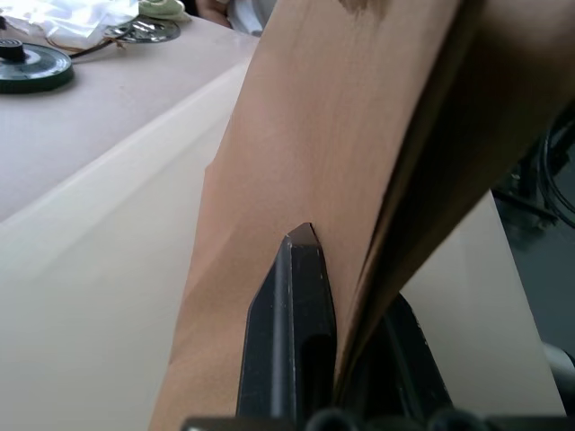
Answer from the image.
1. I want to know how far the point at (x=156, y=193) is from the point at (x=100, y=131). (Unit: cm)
Estimated: 11.3 centimeters.
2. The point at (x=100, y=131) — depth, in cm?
Close to 34.5 centimeters.
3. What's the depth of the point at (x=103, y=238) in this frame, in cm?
I'd estimate 24.4 centimeters.
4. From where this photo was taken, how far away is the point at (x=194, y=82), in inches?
The depth is 18.9 inches.
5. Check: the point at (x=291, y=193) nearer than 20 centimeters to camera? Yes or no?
yes
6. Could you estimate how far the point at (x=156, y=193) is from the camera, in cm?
Approximately 29.2 centimeters.
